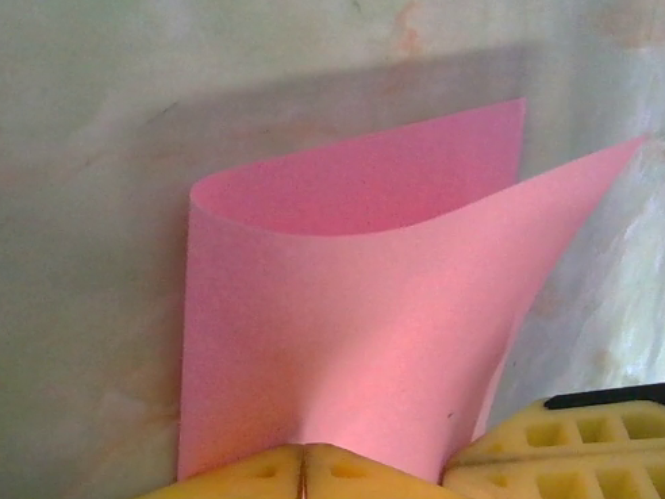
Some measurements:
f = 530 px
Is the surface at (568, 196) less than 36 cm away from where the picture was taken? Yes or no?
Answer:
yes
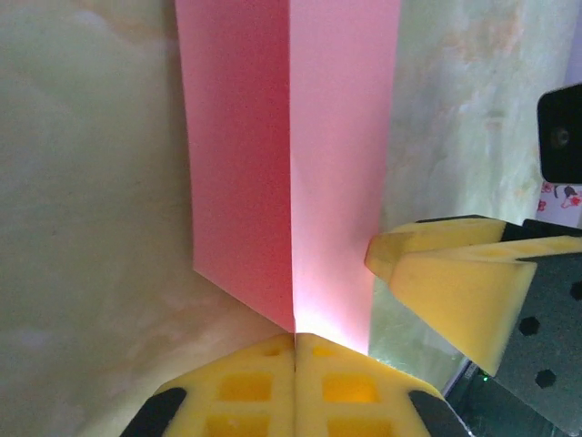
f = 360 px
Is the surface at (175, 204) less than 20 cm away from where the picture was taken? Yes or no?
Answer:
yes
